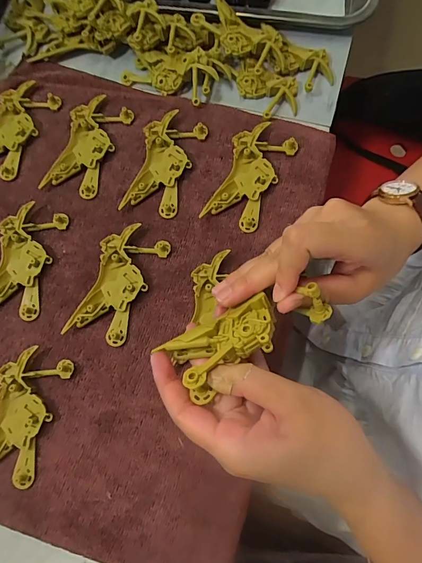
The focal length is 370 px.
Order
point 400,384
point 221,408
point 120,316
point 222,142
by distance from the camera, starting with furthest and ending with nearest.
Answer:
point 222,142, point 120,316, point 400,384, point 221,408

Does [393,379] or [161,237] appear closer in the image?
[393,379]

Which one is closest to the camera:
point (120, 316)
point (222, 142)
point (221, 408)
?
point (221, 408)

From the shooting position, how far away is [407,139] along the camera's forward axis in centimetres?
66.3

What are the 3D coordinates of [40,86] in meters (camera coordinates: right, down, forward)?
(-0.170, -0.194, 0.366)

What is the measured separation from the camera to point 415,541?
0.19 metres

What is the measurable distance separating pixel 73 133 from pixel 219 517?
0.35 meters

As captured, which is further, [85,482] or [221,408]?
[85,482]

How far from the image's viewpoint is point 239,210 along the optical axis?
327 millimetres

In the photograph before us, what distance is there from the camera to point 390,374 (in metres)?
0.28

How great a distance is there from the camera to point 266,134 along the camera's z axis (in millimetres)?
346

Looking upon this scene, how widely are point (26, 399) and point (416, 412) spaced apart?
0.905ft

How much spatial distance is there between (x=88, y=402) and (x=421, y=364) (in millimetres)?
244

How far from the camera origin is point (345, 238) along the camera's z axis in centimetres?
19.8

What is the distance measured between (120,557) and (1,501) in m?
0.10

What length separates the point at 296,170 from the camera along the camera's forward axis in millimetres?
333

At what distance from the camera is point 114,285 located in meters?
0.31

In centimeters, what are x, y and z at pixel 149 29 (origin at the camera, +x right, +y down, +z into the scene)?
(-6.0, -24.3, 35.6)

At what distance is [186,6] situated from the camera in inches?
14.54

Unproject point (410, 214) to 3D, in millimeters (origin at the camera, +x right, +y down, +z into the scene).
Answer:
(137, -46, 253)

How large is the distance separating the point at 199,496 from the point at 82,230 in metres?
0.24

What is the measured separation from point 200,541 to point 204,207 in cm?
26.2

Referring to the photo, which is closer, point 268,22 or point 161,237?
point 161,237
